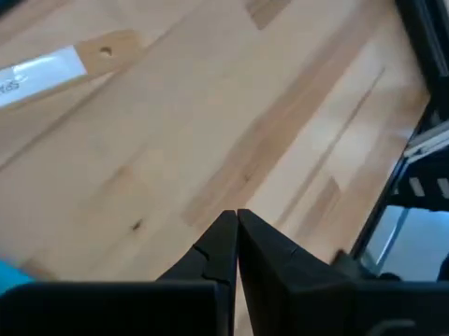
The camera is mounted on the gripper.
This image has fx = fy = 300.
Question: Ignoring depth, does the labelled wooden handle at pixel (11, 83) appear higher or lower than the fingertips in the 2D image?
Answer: In the 2D image, the labelled wooden handle at pixel (11, 83) appears higher than the fingertips.

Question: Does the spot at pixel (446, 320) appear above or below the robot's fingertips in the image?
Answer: The spot at pixel (446, 320) appears below the robot's fingertips in the image.

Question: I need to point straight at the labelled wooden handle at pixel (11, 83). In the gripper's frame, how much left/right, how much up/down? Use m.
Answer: It's 0.085 meters left and 0.048 meters up in the gripper's frame.

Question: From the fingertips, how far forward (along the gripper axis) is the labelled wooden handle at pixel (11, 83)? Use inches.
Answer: Around 0.8 inches forward.

